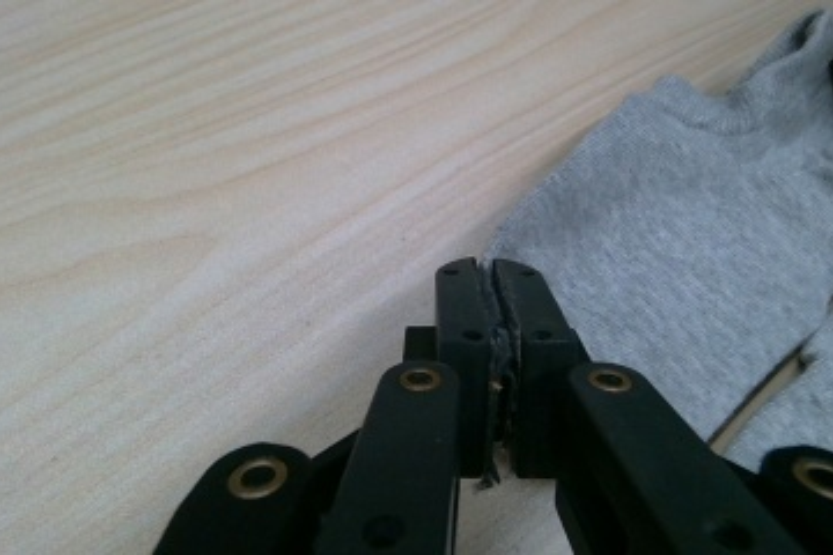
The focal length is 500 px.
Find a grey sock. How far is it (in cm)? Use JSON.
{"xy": [718, 206], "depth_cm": 13.6}
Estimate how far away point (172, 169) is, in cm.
13.2
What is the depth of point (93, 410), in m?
0.10
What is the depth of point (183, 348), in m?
0.11
